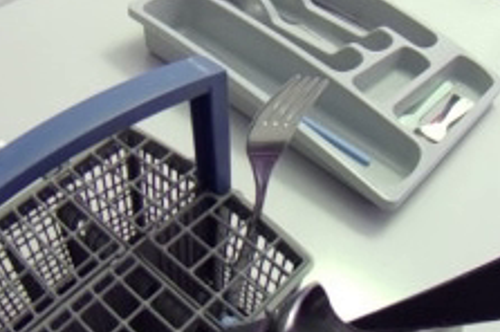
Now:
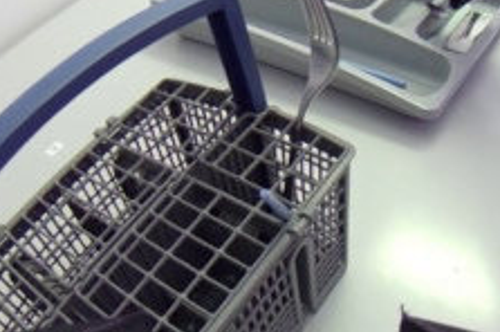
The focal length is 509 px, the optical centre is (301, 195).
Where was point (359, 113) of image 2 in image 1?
[317, 184]
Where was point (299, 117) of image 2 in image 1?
[258, 208]
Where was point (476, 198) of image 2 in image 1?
hidden
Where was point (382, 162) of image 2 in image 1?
[330, 248]
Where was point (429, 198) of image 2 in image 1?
[371, 292]
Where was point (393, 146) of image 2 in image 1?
[345, 231]
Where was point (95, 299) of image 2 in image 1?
out of view
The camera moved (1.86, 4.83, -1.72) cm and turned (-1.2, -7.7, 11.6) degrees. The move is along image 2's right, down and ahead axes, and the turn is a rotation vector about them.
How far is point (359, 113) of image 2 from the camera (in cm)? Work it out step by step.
In image 1: (317, 184)
Lens distortion: small
With the camera's turn undone = (317, 184) rotated by (1.2, 7.7, -11.6) degrees = (382, 163)
Parallax in y = 163 − 113 = 50 px
Pixels from centre = 163 − 195 = -32 px
Depth = (focal length × move down − pixels from centre × move ahead) / parallax = (509 × 4.83 − (-32) × (-1.72)) / 50 = (2458.47 − 55.04) / 50 = 2403.43 / 50 = 48.1 cm
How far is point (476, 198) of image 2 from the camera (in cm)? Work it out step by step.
In image 1: hidden, so can't triangulate
Estimated depth ≈ 40.0 cm
